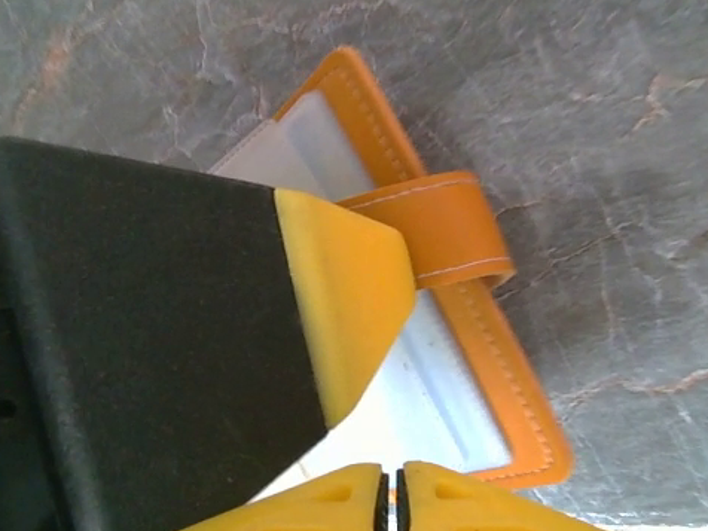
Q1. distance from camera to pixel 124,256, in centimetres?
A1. 7.4 centimetres.

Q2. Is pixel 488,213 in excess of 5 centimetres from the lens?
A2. Yes.

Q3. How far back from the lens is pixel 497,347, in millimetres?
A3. 125 millimetres.

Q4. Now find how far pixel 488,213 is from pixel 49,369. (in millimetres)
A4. 86 millimetres.

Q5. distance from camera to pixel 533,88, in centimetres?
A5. 14.7 centimetres.

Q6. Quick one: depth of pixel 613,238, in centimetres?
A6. 14.2 centimetres.

